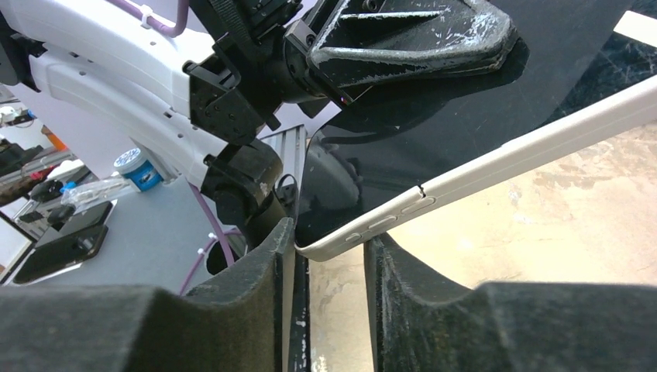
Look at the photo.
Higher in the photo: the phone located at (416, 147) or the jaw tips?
The phone located at (416, 147).
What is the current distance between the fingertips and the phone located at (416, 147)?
5.6 cm.
